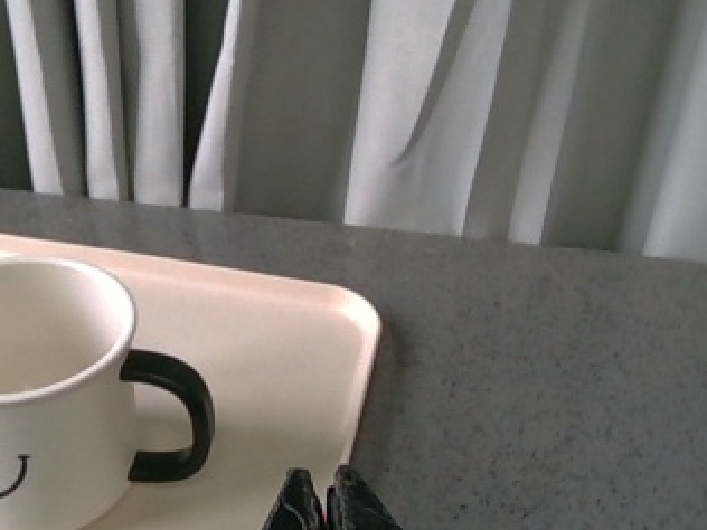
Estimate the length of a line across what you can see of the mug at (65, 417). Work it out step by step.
True size ≈ 11.7 cm
Endpoints: (3, 262), (104, 513)
Size in the image = √((104 - 3)² + (513 - 262)²) = 271 px
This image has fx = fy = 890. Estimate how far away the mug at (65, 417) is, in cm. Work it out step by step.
Depth = focal length · true size / size in the image = 890 · 11.7 / 271 = 38.4 cm
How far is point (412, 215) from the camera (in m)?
0.572
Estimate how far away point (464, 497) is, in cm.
39.5
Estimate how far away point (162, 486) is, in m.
0.398
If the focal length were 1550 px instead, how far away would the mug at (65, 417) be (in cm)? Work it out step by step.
Depth = focal length · true size / size in the image = 1550 · 11.7 / 271 = 66.9 cm
